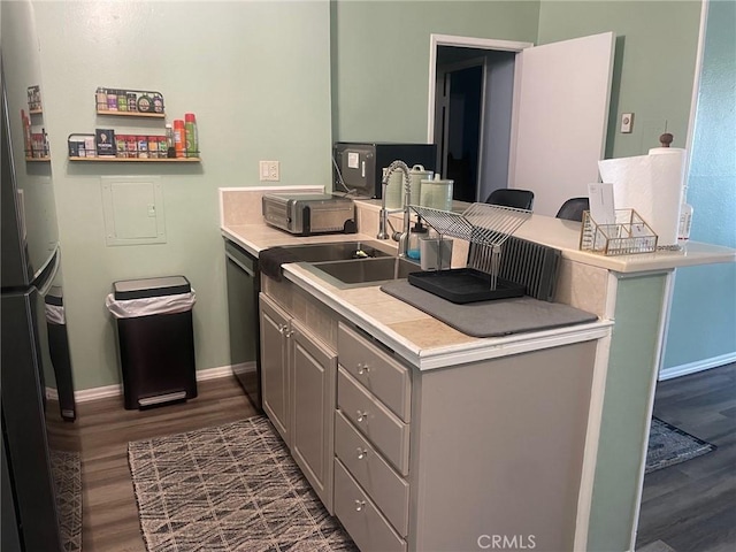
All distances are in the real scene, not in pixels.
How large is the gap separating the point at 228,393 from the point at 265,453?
714mm

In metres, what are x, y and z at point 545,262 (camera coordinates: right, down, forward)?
(0.52, -0.04, 1.69)

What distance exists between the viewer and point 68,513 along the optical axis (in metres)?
1.70

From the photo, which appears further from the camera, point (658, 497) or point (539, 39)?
point (539, 39)

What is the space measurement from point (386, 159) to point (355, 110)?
66 cm

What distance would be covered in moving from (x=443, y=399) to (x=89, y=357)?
7.57ft

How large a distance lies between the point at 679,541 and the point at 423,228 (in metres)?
1.45

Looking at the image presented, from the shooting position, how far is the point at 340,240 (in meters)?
2.78

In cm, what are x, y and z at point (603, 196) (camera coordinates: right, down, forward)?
(65, -22, 159)

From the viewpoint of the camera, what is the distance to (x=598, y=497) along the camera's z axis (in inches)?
68.8

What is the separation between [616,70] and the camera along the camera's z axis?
11.7 ft

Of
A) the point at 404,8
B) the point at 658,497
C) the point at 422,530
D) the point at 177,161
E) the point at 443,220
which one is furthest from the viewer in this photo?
the point at 404,8

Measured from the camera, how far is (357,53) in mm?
3504

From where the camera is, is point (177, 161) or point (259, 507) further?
point (177, 161)

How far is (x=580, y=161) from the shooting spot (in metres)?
3.72

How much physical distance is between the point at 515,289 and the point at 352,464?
2.41 feet

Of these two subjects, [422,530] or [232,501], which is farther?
[232,501]

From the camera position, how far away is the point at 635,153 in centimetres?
354

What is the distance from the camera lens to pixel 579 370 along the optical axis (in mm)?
1610

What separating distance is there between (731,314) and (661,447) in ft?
5.03

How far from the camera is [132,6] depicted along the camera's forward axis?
2.76 metres

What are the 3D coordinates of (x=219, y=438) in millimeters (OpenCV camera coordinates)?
(-688, 752, 2648)

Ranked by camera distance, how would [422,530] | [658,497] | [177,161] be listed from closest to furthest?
[422,530] → [658,497] → [177,161]
